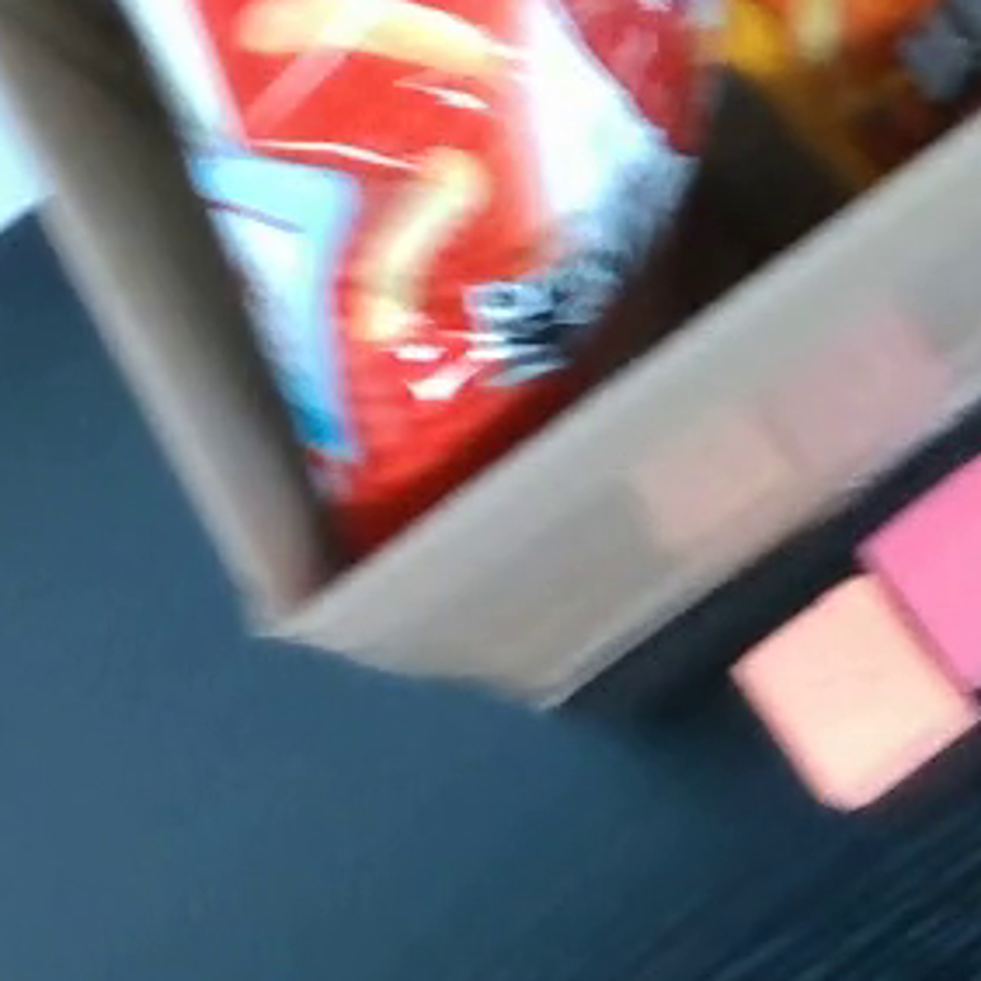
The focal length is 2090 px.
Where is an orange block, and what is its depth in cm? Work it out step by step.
Pixel: (857, 700)
Edge pixels: (798, 619), (910, 769)
Span in pixels = sqrt((910 - 798)**2 + (769 - 619)**2) = 187 px
True span ~ 4.1 cm
Distance = focal length * true span / span in pixels = 2090 * 4.1 / 187 = 45.8 cm
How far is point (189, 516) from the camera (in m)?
0.570
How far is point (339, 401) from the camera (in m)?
0.412
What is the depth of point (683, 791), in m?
0.507
